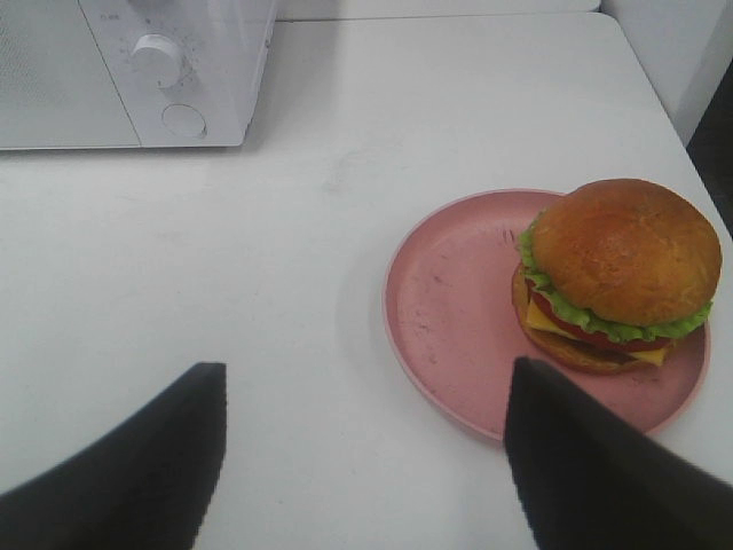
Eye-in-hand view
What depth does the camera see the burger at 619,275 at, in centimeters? 30.9 centimeters from the camera.
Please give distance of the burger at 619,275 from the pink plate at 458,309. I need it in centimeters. Best guess: 12.4 centimeters.
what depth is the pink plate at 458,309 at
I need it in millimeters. Somewhere near 407 millimeters.
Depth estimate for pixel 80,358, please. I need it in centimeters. About 39.9 centimeters.
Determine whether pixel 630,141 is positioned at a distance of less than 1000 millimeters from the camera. Yes
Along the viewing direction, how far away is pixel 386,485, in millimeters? 335 millimeters or so.
